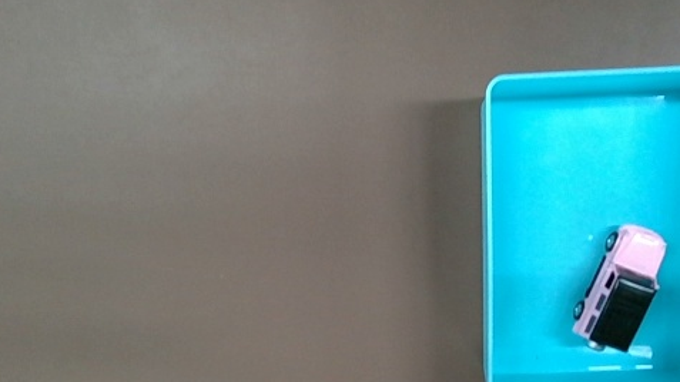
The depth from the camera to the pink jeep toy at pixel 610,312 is 543 millimetres.
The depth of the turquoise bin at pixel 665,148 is 553 millimetres.
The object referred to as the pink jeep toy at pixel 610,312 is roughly 128 millimetres long.
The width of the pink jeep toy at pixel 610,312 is 56 millimetres.
